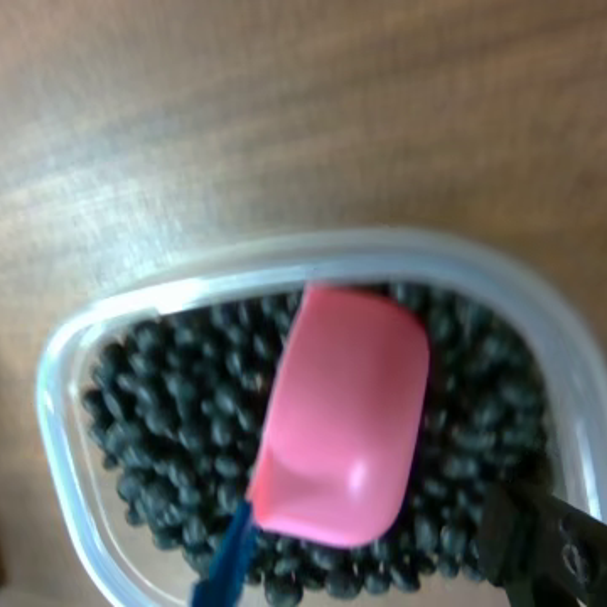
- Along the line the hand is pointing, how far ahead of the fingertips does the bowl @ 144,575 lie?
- 2.4 inches
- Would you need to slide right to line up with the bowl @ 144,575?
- No
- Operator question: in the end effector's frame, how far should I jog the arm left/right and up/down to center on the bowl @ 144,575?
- 1.2 inches left, 3.7 inches down
